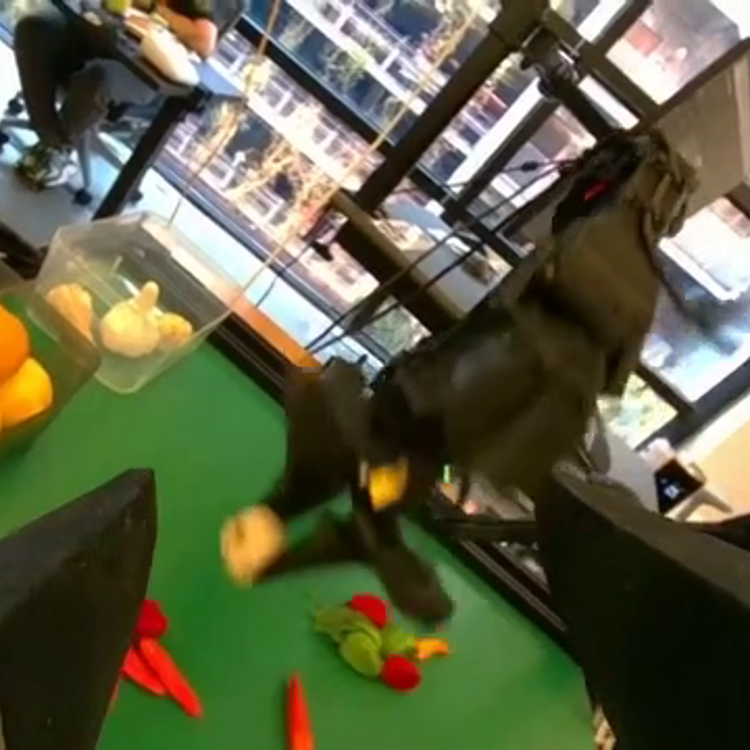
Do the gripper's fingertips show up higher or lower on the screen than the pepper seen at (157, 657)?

Higher

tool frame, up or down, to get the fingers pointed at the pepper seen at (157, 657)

Down

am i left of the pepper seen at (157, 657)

No

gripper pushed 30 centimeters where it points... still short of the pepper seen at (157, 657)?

No

